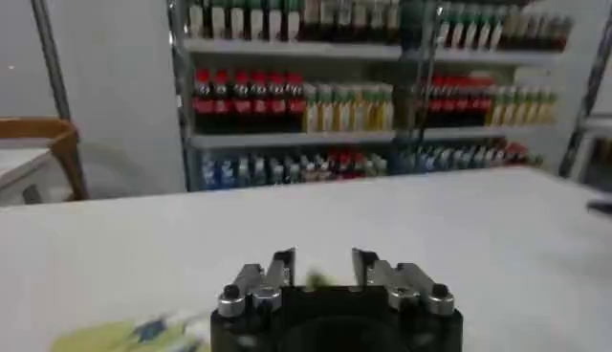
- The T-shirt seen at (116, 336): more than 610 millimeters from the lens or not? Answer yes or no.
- no
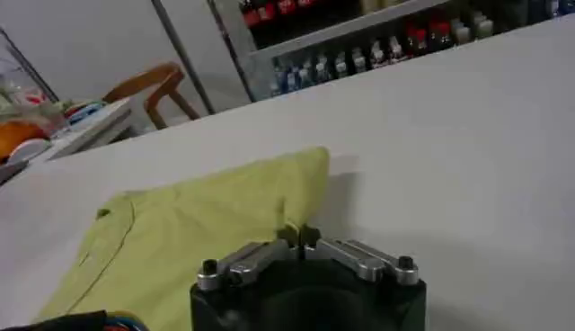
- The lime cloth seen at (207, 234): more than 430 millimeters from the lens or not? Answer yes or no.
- no
